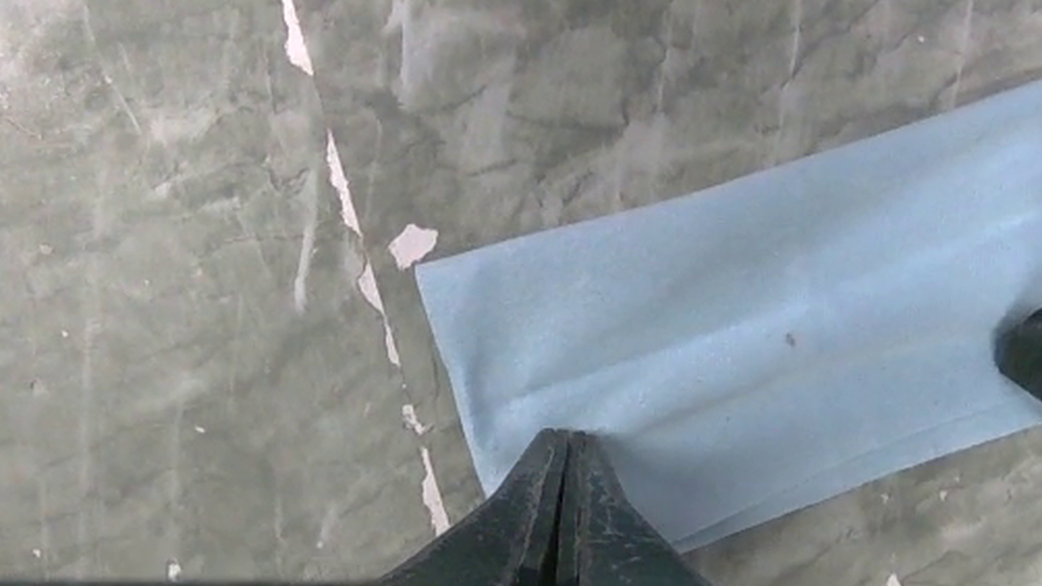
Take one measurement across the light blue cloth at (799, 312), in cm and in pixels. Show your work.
Real size ≈ 6.6 cm
Edges: (758, 173), (852, 488)
Size in pixels = √((852 - 758)² + (488 - 173)²) = 329 px
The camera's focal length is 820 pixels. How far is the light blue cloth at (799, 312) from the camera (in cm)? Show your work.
Distance = focal length · real size / size in pixels = 820 · 6.6 / 329 = 16.4 cm
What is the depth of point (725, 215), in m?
0.153
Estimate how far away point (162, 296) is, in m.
0.140
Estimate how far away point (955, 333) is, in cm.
16.3
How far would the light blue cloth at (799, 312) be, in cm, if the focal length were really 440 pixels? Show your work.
Distance = focal length · real size / size in pixels = 440 · 6.6 / 329 = 8.8 cm
